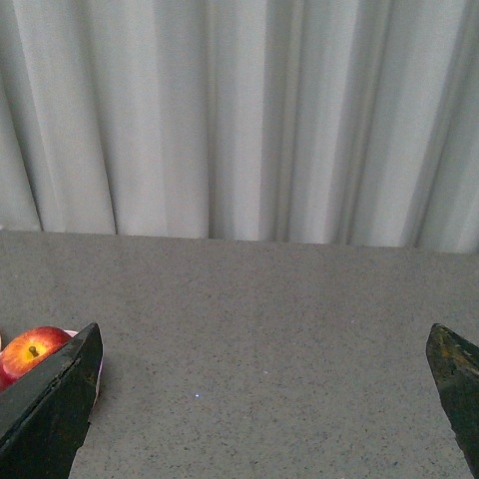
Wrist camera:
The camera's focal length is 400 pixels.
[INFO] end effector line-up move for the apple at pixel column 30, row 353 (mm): 188 to the left, 201 down
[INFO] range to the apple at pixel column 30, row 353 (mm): 365
